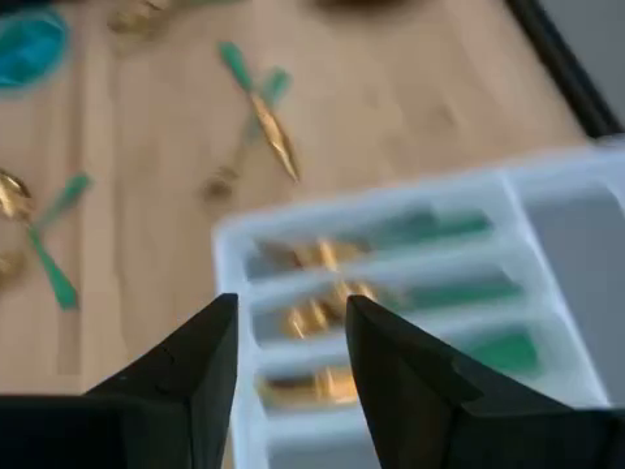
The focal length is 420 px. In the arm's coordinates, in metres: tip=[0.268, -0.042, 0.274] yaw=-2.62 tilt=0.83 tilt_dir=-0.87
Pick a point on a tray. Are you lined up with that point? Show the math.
Tray: pixel (565, 261)
Where the gripper would land if lowered straight down: (331, 400)
Error right in the picture ≈ 0.210 m
Error up in the picture ≈ 0.109 m
Picture right, in the arm's axes = (cos(yaw), sin(yaw)) = (cos(-2.62), sin(-2.62)) = (-0.867, -0.498)
Picture up, in the arm's axes = (-sin(yaw), cos(yaw)) = (0.498, -0.867)
Move = error right × picture right + error up × picture up = 0.210 × (-0.867, -0.498) + 0.109 × (0.498, -0.867) = (-0.128, -0.199) m
New position = tip + move = (0.268, -0.042) + (-0.128, -0.199) = (0.140, -0.241) m
Length of the move = √((-0.128)² + (-0.199)²) = 0.237 m
Lined up (within 0.02 m)? 0.237 ≥ 0.02, so no
